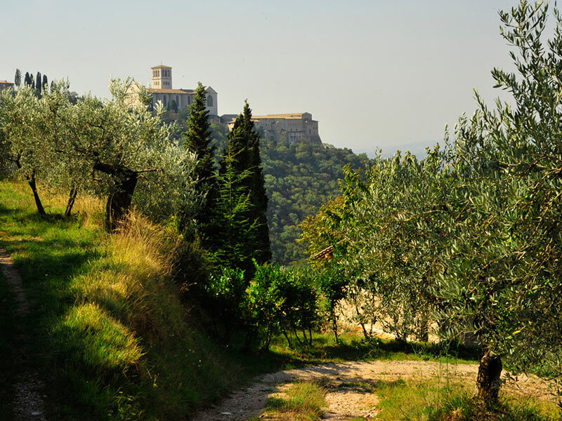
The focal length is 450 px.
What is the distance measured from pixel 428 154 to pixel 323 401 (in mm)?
6556

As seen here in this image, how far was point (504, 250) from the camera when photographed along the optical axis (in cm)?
595

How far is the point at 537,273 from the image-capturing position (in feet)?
19.2

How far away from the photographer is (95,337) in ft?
25.6

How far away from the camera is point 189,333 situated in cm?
1227

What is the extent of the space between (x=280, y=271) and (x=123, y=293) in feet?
27.3

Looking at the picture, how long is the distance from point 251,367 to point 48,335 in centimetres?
791

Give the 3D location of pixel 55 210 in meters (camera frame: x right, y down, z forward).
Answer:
(-9.35, 0.01, 18.59)

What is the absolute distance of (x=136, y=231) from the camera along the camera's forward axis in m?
14.1

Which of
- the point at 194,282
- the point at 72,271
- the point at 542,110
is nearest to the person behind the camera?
the point at 542,110

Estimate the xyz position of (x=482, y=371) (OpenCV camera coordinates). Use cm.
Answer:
(421, 337, 936)

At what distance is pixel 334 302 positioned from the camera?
1967 cm

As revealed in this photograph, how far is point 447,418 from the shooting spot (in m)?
8.50

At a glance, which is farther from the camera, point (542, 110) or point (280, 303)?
point (280, 303)

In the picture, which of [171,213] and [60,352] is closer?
[60,352]

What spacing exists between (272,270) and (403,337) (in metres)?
7.28

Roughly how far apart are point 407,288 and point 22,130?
16.1 m

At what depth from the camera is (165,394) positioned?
824cm

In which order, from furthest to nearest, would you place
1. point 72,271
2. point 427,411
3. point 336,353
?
point 336,353
point 72,271
point 427,411

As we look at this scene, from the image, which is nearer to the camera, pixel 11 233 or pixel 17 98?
pixel 11 233

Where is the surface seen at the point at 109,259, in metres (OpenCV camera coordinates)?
(-4.36, 1.26, 11.42)

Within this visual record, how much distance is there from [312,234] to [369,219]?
1165 inches

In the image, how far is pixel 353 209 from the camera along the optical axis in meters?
11.8
